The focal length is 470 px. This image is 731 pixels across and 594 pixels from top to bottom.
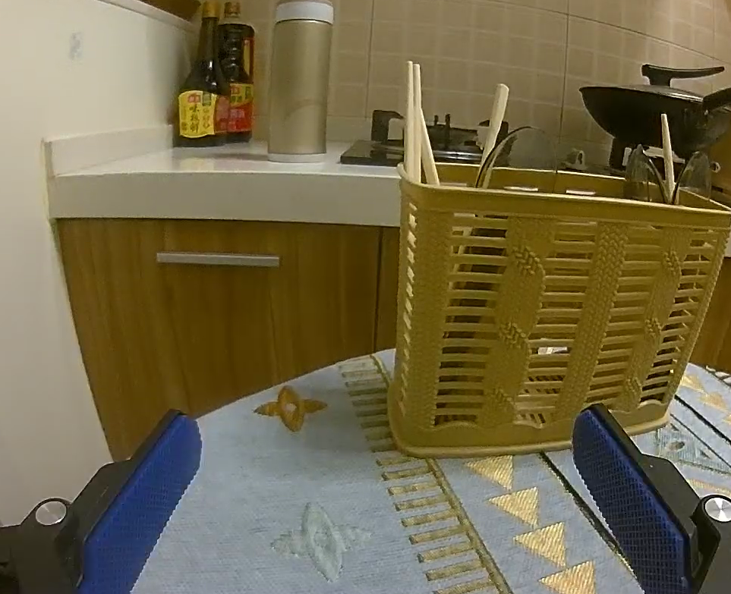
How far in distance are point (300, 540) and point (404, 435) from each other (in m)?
0.084

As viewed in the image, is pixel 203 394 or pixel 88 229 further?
pixel 203 394

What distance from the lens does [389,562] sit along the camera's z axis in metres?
0.182

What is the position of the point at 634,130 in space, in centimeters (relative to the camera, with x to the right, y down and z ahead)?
(47.6, -29.5, 69.4)

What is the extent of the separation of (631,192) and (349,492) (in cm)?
23.6

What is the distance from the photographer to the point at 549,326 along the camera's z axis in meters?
0.213

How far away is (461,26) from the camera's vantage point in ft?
2.931

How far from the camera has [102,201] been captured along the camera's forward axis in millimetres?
461

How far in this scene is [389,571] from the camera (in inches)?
6.98

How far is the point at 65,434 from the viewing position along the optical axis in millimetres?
507

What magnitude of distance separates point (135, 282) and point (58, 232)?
0.126 meters

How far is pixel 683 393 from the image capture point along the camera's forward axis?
286 millimetres

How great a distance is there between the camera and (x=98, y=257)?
1.627 ft

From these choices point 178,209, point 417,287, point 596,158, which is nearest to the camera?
point 417,287

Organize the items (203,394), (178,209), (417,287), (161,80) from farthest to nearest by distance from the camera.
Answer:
(161,80) > (203,394) > (178,209) > (417,287)

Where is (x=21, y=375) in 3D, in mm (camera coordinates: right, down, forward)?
(-393, 91, 421)

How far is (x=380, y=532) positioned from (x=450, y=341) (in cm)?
9.7

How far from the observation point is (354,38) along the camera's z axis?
91.3 centimetres

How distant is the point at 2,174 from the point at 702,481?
64.7 cm

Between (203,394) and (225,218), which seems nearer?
(225,218)

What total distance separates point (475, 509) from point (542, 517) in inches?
1.35

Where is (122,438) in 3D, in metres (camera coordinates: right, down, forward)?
(-0.365, 0.212, 0.610)
